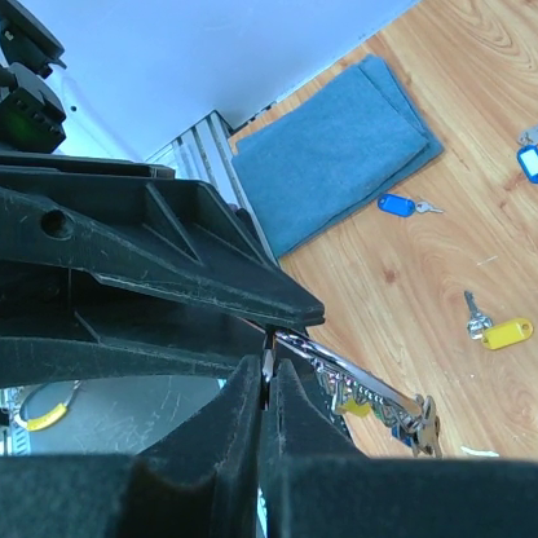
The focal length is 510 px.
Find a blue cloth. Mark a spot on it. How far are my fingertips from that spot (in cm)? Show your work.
Where the fingertips would meet: pixel (267, 370), depth ~ 14.9 cm
Blue cloth: pixel (335, 153), depth ~ 64.2 cm
Forward = object depth - fingertip depth = 64.2 - 14.9 = 49.3 cm
Right of the fingertips ~ 6.5 cm
Down from the fingertips ~ -21.2 cm
Distance = sqrt(forward**2 + right**2 + down**2) = sqrt(49.3**2 + 6.5**2 + (-21.2)**2) = 54.1 cm
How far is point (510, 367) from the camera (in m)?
0.484
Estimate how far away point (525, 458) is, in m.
0.453
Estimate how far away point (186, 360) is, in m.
0.156
